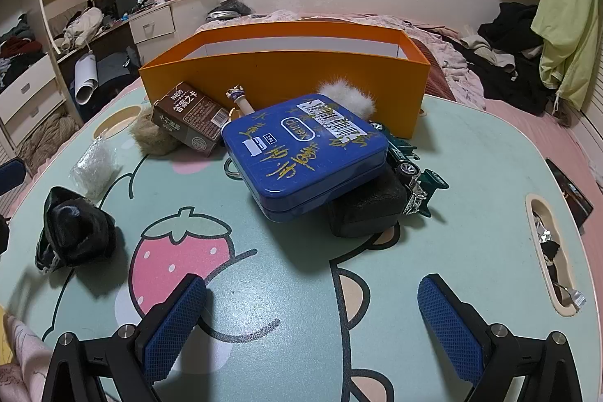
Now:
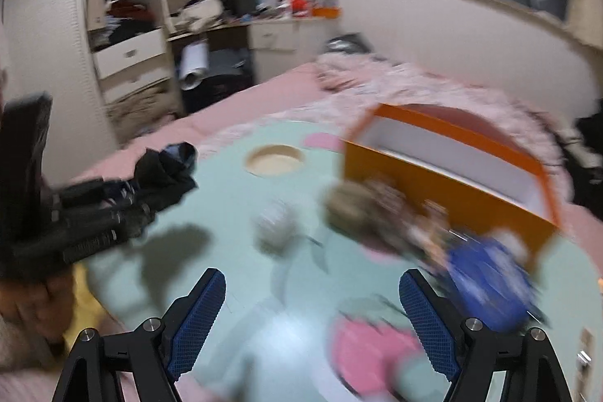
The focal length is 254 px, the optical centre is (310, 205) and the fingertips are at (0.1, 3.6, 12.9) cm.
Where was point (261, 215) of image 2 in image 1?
[77, 165]
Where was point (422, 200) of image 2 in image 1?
[226, 91]
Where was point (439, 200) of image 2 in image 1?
[244, 83]
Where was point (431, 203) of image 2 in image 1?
[234, 88]
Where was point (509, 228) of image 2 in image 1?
[346, 84]
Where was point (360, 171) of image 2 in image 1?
[162, 91]
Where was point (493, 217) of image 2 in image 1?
[321, 78]
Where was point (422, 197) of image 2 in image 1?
[225, 89]
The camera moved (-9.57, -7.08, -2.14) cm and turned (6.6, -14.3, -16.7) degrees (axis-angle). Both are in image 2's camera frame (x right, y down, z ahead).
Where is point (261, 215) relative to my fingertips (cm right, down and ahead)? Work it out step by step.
Match in image 1: (77, 165)
Lens distortion: too large to triangulate
Estimated depth ≈ 20.6 cm
Right of the camera = (x - centre x) × depth / focal length = (261 - 310) × 20.6 / 254 = -4.0 cm
Down from the camera = (y - centre y) × depth / focal length = (215 - 205) × 20.6 / 254 = 0.8 cm
From the fingertips = (right, down, depth) - fingertips = (-4.0, 0.8, 20.6) - (0.1, 3.6, 12.9) = (-4.1, -2.8, 7.7) cm
Would the fingertips close on that exact spot? no
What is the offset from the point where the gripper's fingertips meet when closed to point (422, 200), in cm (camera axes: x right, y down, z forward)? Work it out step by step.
Match in image 1: (226, 91)
Lens distortion: too large to triangulate
Estimated depth ≈ 21.3 cm
Right of the camera ≈ 10.1 cm
Down from the camera ≈ -0.4 cm
From the fingertips = (right, down, depth) - fingertips = (10.1, -0.4, 21.3) - (0.1, 3.6, 12.9) = (10.0, -4.0, 8.4) cm
Would the fingertips close on that exact spot? no
